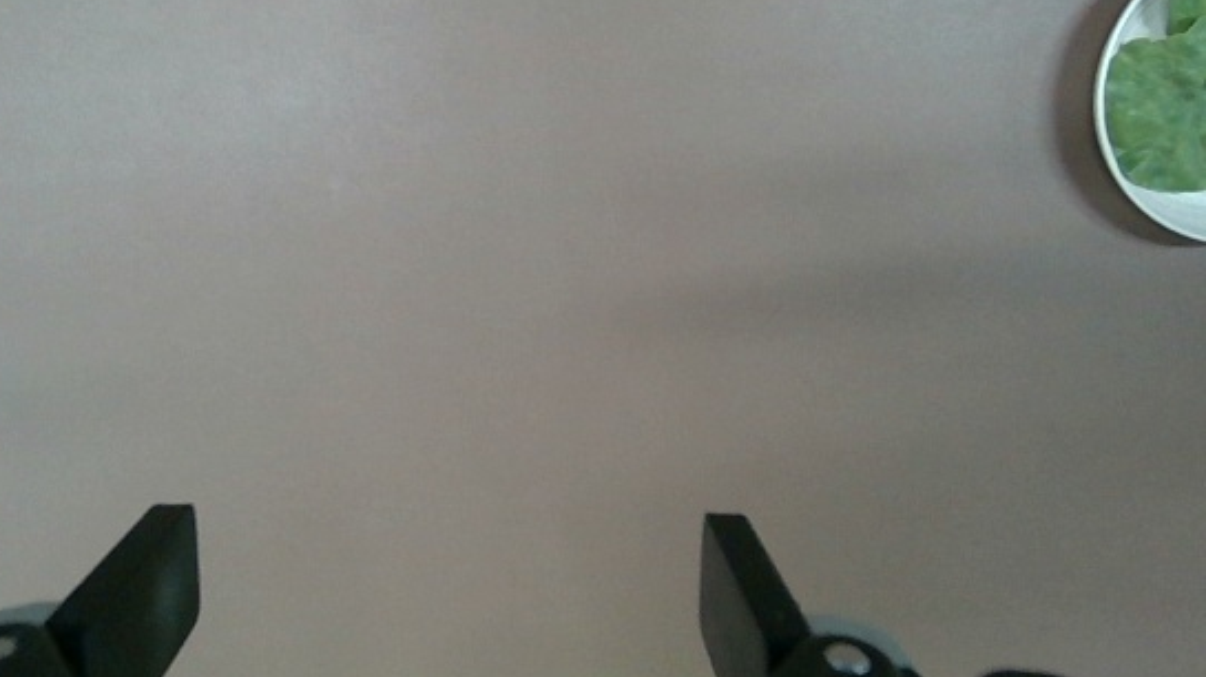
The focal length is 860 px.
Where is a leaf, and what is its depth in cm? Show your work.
Position in the image: (1153, 89)
Edge pixels: (1155, 40), (1155, 189)
Apparent size = 189 - 40 = 149 px
Actual size ~ 9.4 cm
Depth = focal length * actual size / apparent size = 860 * 9.4 / 149 = 54.3 cm
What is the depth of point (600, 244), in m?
0.583
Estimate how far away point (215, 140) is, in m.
0.583
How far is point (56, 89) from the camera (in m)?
0.582
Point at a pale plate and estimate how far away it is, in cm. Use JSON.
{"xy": [1158, 204], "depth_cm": 54.9}
